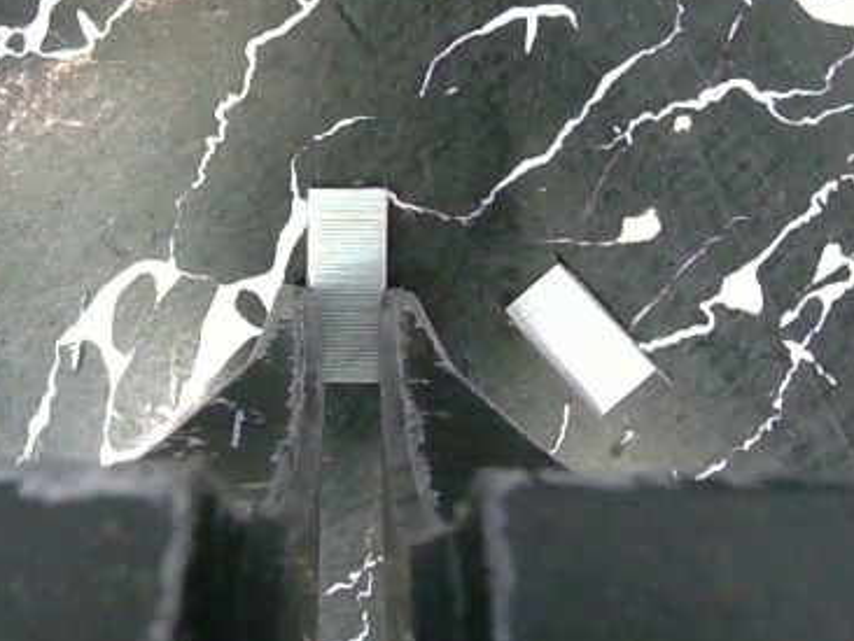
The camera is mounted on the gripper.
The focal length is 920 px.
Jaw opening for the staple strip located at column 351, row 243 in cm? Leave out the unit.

1.3

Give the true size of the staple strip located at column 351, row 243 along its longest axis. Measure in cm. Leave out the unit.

3.2

